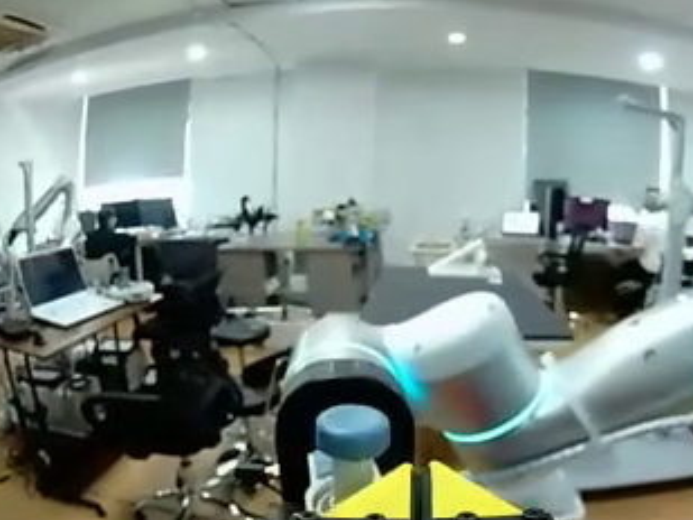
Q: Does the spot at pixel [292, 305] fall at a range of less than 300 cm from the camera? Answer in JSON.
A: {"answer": false}
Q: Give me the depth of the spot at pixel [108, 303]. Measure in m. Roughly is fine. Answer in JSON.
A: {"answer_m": 1.83}
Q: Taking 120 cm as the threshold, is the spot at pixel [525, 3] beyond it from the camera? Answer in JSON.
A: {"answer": true}
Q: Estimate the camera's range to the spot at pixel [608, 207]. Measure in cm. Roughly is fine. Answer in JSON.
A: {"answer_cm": 446}
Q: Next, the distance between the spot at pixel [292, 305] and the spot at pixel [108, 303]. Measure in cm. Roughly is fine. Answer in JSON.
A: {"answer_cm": 182}
